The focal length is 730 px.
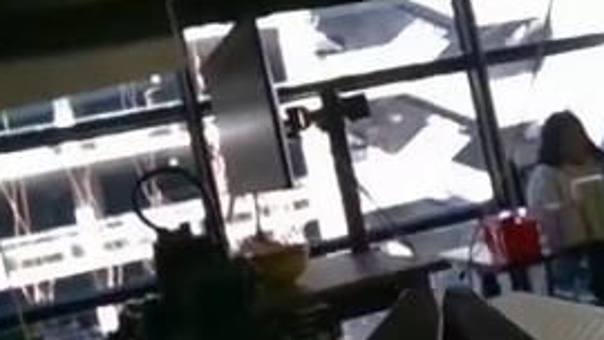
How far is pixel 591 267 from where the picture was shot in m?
2.64

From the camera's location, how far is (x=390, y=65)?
356.3 cm

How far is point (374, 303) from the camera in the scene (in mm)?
1245

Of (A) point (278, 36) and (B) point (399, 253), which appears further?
(A) point (278, 36)

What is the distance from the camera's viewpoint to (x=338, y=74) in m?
3.54

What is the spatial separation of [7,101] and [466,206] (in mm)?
2174

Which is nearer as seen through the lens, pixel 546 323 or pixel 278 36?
pixel 546 323

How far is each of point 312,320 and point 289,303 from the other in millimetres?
576

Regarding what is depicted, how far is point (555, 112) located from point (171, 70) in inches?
70.18

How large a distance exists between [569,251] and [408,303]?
8.110ft

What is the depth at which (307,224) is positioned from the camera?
3.08 meters

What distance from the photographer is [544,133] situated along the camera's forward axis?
330.5 cm

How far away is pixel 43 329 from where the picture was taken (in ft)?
11.05

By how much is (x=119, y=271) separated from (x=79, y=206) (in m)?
0.34

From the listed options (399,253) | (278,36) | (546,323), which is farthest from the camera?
(278,36)

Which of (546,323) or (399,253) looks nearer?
(546,323)

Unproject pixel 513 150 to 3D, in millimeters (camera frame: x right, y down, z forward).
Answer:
(1076, -96, 3596)

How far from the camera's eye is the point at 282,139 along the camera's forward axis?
4.327 feet

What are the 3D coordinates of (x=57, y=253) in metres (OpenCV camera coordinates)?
(-1.094, 0.382, 3.395)

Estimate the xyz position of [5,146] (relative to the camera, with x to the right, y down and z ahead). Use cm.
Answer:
(-129.5, -10.1, 335.0)

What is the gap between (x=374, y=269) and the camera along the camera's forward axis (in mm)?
1317

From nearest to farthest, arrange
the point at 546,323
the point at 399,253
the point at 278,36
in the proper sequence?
1. the point at 546,323
2. the point at 399,253
3. the point at 278,36

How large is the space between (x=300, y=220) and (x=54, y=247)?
1.16 metres
